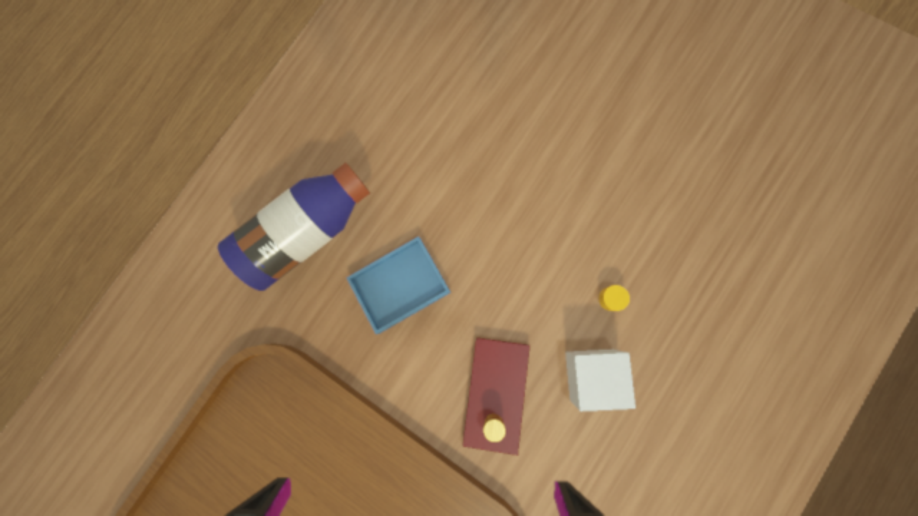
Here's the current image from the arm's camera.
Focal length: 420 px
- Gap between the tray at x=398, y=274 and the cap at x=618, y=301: 11.5 centimetres
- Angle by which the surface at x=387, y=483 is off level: 0°
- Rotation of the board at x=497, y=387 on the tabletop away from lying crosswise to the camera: 82°
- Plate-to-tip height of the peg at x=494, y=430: 2.0 centimetres
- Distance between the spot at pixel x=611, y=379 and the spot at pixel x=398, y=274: 17.5 centimetres
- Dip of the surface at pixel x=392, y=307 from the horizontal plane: 0°
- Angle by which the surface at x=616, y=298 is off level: 0°
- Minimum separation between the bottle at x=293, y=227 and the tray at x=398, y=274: 3.1 centimetres
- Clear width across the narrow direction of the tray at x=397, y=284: 4.6 centimetres
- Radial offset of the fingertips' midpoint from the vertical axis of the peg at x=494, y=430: 3.5 centimetres
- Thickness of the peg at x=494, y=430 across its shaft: 1.4 centimetres
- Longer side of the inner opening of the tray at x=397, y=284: 6.1 centimetres
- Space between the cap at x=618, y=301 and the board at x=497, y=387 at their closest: 6.3 centimetres
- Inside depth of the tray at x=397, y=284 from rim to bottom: 0.8 centimetres
